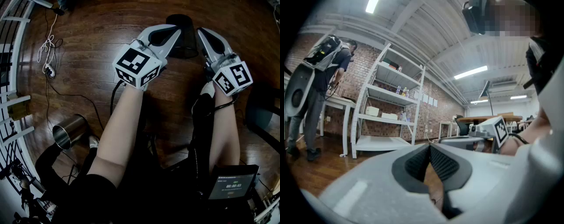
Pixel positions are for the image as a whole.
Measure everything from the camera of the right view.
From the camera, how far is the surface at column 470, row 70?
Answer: 1.61 m
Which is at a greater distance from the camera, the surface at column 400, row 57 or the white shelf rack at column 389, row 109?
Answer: the white shelf rack at column 389, row 109
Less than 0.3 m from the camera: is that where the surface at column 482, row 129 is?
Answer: yep
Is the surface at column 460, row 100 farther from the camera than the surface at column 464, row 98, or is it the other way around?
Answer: the surface at column 460, row 100
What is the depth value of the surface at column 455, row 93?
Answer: 3.27 m
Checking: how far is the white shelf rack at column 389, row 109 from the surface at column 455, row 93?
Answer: 3.23 m
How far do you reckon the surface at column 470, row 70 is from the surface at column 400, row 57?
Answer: 1.98 m
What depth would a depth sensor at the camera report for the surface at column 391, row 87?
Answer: 1.45 m
